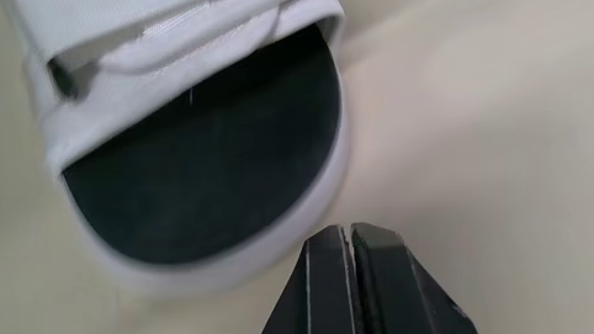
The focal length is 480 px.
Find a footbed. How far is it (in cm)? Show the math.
Location: (208, 169)
Edges: (100, 238), (339, 90)
Size in pixels = √((339 − 100)² + (238 − 90)²) = 281 px
Actual size ≈ 8.1 cm
Depth = focal length × actual size / size in pixels = 480 × 8.1 / 281 = 13.8 cm
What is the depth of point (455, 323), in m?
0.07
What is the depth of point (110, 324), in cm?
13.0
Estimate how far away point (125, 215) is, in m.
0.13
